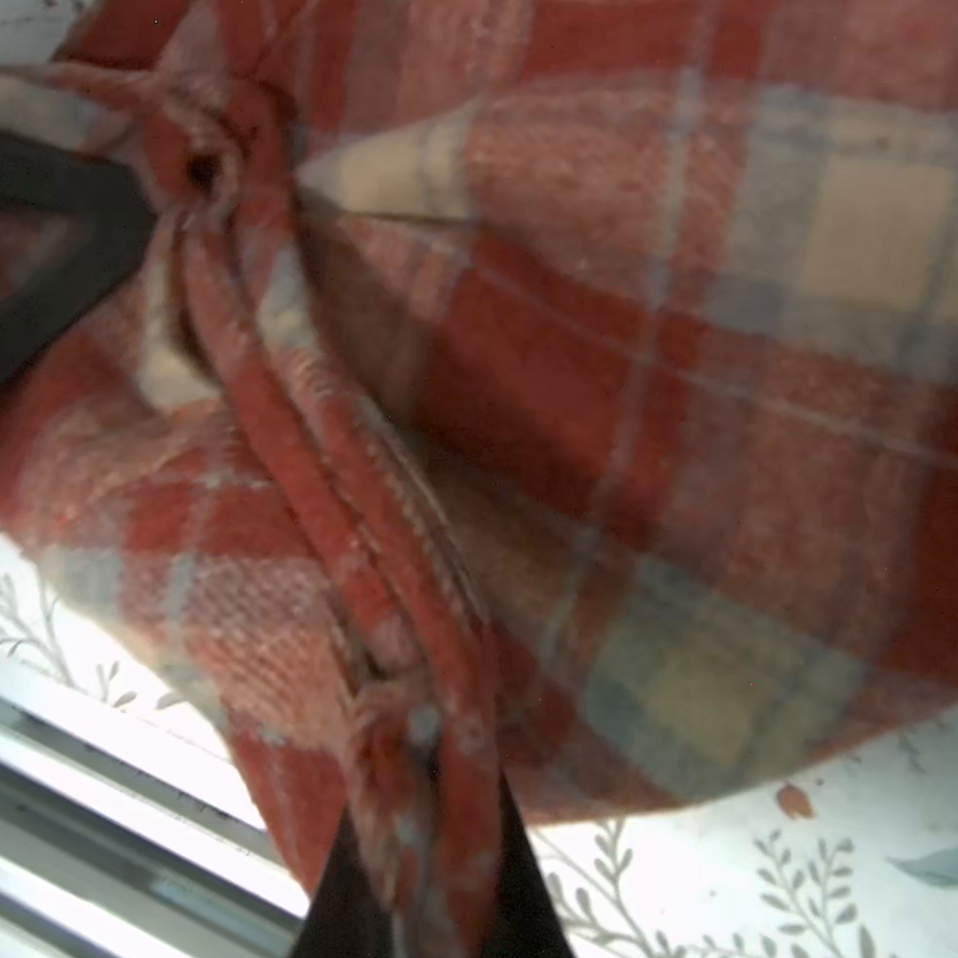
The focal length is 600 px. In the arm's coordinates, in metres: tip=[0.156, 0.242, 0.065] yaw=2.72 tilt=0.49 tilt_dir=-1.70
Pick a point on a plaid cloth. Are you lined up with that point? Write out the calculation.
Plaid cloth: pixel (780, 268)
Spot straight below the gripper: (484, 663)
Offset right in the image ≈ 0.058 m
Offset up in the image ≈ 0.084 m
Image right, in the arm's axes = (cos(yaw), sin(yaw)) = (cos(2.72), sin(2.72)) = (-0.912, 0.409)
Image up, in the arm's axes = (-sin(yaw), cos(yaw)) = (-0.409, -0.912)
Move = offset right * image right + offset up * image up = 0.058 * (-0.912, 0.409) + 0.084 * (-0.409, -0.912) = (-0.087, -0.053) m
Goal = tip + move = (0.156, 0.242) + (-0.087, -0.053) = (0.069, 0.189) m
Distance to move = sqrt((-0.087)^2 + (-0.053)^2) = 0.102 m
Lined up (within 0.02 m)? 0.102 >= 0.02, so no
